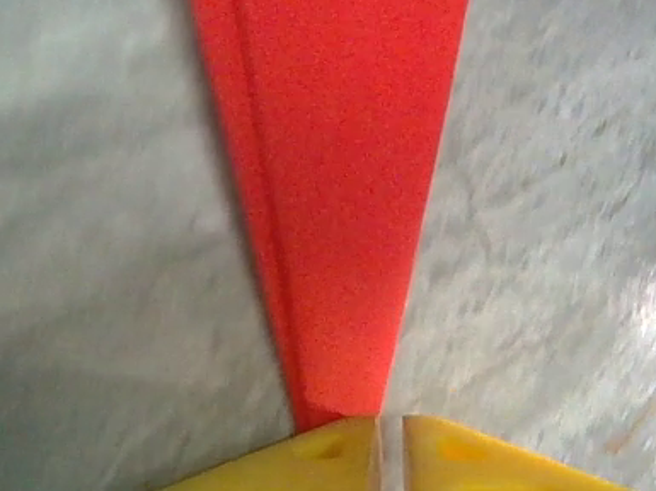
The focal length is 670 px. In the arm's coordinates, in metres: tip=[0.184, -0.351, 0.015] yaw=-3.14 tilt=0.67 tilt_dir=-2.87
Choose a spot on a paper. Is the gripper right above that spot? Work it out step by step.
Paper: at (336, 99)
Where the gripper would land: (373, 443)
Gap right in the image ≈ -0.008 m
Gap up in the image ≈ 0.050 m
Image right, in the arm's axes = (cos(yaw), sin(yaw)) = (cos(-3.14), sin(-3.14)) = (-1.000, -0.002)
Image up, in the arm's axes = (-sin(yaw), cos(yaw)) = (0.002, -1.000)
Move = gap right · image right + gap up · image up = -0.008 · (-1.000, -0.002) + 0.050 · (0.002, -1.000) = (0.008, -0.050) m
Target = tip + move = (0.184, -0.351) + (0.008, -0.050) = (0.192, -0.401) m
Length of the move = √(0.008² + (-0.050)²) = 0.051 m
Lined up (within 0.02 m)? 0.051 ≥ 0.02, so no
